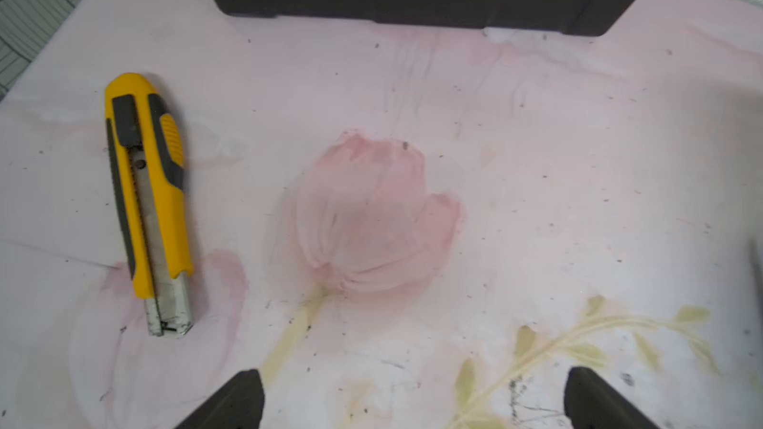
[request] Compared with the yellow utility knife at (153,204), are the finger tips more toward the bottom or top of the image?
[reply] The finger tips are nearer the bottom of the image than the yellow utility knife at (153,204).
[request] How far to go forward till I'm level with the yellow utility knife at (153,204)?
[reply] 105 millimeters from the fingertips.
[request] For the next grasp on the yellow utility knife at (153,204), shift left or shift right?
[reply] I'm going with left.
